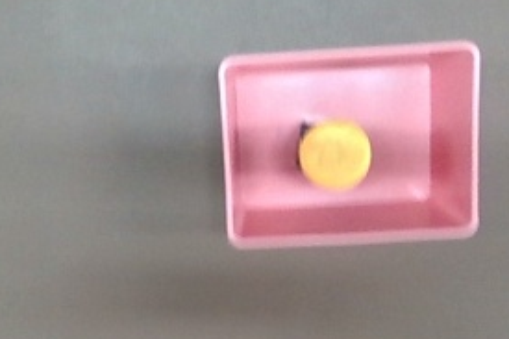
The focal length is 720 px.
**Question:** Given the pink box and the yellow button, return the one closer to the camera.
**Answer:** yellow button

**Question:** Width across the yellow button, please. Give it in cm. No need to be exact. Just the number.
**Answer:** 4

